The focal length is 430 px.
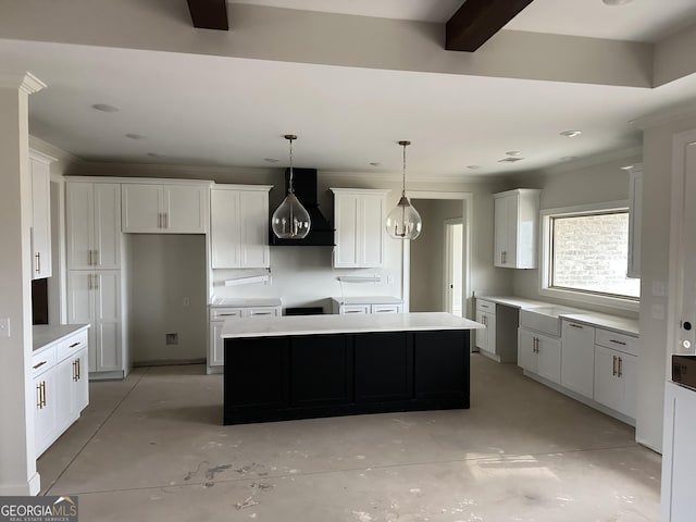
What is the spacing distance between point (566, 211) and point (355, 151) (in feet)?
8.95

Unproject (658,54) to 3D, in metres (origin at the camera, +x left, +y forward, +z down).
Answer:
(-1.89, 2.62, -1.26)

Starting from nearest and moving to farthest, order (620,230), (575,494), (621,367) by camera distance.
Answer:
(575,494) → (621,367) → (620,230)

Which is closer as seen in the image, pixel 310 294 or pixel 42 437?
pixel 42 437

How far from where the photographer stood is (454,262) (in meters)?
7.50

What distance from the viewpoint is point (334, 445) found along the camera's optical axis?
3408 mm

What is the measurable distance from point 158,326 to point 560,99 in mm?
5212

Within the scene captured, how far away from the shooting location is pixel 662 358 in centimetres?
323

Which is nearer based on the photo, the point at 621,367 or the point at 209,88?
the point at 209,88

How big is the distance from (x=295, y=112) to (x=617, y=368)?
3577 millimetres

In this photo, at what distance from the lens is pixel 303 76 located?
8.16 ft

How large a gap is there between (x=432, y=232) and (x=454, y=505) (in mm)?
5745

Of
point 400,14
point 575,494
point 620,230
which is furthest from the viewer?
point 620,230

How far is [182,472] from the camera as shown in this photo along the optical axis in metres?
2.99

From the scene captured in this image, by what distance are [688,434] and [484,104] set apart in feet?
7.31

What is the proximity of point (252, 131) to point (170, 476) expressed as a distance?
2786 millimetres

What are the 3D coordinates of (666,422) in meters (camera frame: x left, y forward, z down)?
(-1.49, 2.00, 0.75)

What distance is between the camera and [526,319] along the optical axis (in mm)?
5180

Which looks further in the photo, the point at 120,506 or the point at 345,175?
the point at 345,175

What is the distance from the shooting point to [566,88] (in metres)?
2.66

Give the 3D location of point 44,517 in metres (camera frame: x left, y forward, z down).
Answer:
(1.85, 2.61, 1.55)

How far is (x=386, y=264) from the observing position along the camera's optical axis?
621cm

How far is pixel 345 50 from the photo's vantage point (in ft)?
7.59
